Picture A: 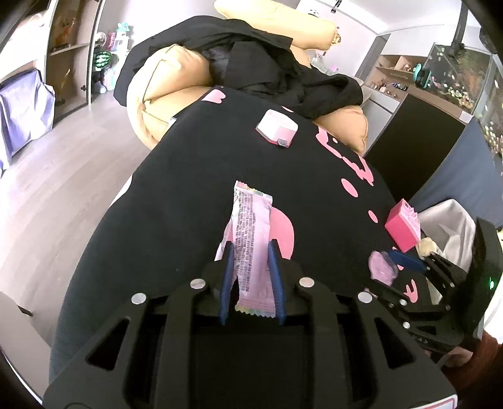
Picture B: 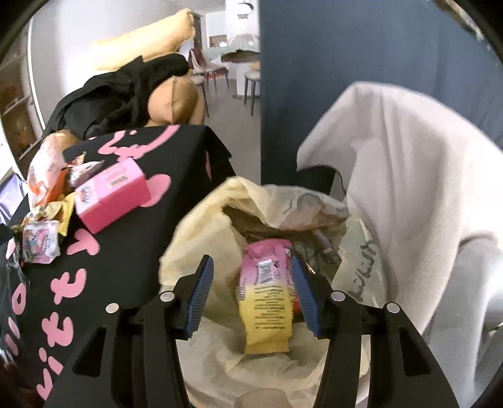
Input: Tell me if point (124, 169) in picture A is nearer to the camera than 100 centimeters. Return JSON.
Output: {"answer": true}
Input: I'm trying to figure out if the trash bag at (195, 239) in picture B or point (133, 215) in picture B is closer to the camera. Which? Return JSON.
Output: {"answer": "trash bag at (195, 239) in picture B"}
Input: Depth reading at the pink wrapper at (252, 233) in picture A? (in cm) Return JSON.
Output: {"answer_cm": 13.1}
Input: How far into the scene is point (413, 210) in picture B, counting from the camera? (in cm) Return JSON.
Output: {"answer_cm": 12.3}
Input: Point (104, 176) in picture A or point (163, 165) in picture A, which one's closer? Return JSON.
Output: {"answer": "point (163, 165) in picture A"}
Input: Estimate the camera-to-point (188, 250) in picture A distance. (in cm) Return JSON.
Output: {"answer_cm": 12.9}
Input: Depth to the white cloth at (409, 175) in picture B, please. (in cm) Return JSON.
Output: {"answer_cm": 12.9}
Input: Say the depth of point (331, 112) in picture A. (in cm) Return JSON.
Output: {"answer_cm": 52.9}
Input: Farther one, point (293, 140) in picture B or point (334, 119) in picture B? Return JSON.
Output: {"answer": "point (293, 140) in picture B"}
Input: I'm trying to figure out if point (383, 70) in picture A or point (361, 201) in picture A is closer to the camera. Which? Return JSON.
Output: {"answer": "point (361, 201) in picture A"}
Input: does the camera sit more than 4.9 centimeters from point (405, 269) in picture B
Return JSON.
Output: {"answer": true}
